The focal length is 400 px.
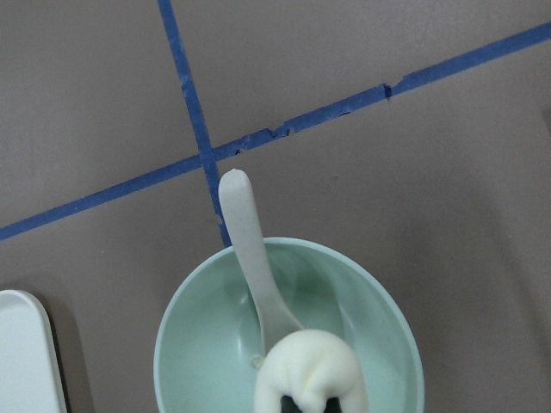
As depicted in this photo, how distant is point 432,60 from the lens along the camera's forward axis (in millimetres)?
242

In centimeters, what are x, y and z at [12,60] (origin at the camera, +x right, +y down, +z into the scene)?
(-22.2, -12.2, 33.3)

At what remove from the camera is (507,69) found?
0.754 feet

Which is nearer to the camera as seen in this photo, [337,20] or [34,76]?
[337,20]

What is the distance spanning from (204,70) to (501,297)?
23.8cm

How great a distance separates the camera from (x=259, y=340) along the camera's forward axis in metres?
0.248

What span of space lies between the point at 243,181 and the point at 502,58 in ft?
0.549

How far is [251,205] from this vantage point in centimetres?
22.2

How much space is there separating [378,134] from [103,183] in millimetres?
202

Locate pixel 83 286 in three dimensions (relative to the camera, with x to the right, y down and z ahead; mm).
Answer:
(-144, 61, 297)

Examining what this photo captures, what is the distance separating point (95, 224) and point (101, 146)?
0.060m

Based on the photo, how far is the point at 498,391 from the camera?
0.220m

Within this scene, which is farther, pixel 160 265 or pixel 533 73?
pixel 160 265

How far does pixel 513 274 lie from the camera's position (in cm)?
22.2

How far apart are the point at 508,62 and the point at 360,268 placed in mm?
150

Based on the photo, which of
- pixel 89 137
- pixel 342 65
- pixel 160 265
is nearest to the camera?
pixel 342 65

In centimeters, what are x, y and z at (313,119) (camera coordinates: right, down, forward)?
(2.4, -5.6, 26.0)

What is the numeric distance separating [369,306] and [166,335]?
112 mm

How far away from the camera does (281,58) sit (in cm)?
26.8

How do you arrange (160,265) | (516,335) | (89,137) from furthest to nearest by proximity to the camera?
(89,137), (160,265), (516,335)

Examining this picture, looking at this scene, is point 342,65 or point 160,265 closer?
point 342,65

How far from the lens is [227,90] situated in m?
0.277

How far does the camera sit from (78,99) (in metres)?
0.311
